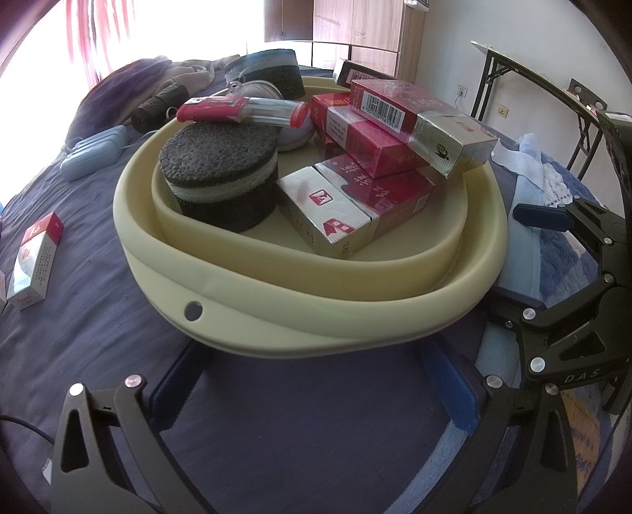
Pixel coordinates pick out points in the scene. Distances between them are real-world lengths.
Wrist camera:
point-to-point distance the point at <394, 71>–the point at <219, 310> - 1.76 m
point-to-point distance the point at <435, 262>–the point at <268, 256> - 0.07 m
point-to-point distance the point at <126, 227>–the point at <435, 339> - 0.15 m
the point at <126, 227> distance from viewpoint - 0.09 m
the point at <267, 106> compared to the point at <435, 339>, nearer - the point at <435, 339>
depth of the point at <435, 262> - 0.10 m
